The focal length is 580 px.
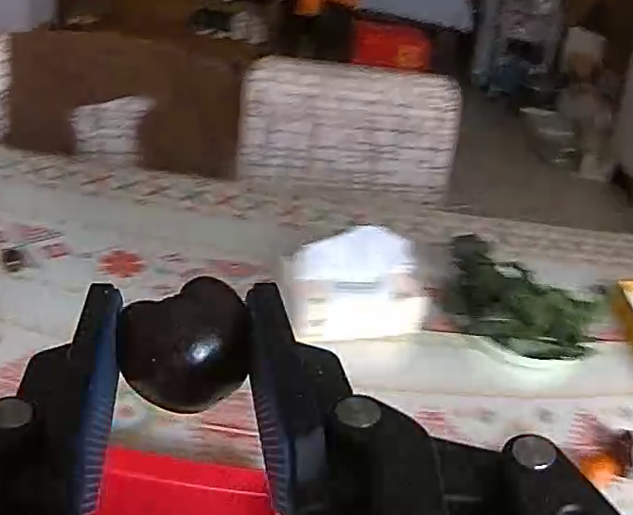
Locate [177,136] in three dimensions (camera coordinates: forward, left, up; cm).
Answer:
(101.0, 24.9, 21.6)

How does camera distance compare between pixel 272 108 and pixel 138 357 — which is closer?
pixel 138 357

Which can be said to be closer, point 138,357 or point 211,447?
point 138,357

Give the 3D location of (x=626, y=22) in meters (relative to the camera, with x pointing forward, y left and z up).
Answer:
(3.134, -2.069, 1.340)

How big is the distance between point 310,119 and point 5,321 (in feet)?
2.24

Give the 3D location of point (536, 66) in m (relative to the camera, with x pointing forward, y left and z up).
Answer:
(3.882, -1.654, 1.285)

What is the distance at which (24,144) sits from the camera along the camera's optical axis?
953 millimetres

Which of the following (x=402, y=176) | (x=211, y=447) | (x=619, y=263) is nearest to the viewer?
(x=211, y=447)

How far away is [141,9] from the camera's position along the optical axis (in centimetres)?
312.3

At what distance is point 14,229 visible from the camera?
64.7cm

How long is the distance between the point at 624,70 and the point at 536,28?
2.808 feet

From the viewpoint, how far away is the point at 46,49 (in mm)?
909

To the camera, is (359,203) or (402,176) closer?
(359,203)

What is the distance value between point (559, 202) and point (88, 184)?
255.7cm

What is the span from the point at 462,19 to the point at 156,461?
2.97 meters

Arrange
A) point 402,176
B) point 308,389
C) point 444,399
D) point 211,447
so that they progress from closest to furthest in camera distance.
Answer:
point 308,389 < point 211,447 < point 444,399 < point 402,176

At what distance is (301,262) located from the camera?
0.60m

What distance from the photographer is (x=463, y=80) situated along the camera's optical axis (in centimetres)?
418.5

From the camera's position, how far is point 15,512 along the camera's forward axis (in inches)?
2.67

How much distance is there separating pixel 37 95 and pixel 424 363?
79.9 cm

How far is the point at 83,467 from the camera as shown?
7.7cm

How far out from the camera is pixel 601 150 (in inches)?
124.12

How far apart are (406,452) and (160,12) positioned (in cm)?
348.6
